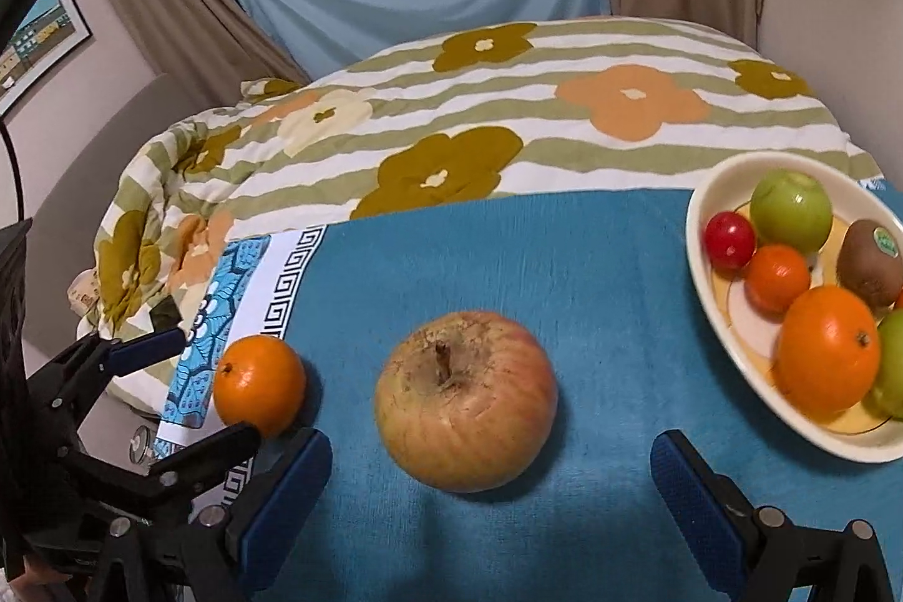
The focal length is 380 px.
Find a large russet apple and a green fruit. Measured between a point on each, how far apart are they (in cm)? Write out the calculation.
Large russet apple: pixel (464, 400), depth: about 12.2 cm
Green fruit: pixel (790, 205), depth: about 14.7 cm
Difference across the image: about 18.9 cm
Depth difference = 14.7 - 12.2 = 2.5 cm
Straight-line distance = sqrt(difference across the image^2 + depth difference^2) = sqrt(18.9^2 + 2.5^2) = 19.1 cm
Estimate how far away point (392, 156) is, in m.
0.645
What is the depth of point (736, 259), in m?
0.165
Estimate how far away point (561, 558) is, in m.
0.143
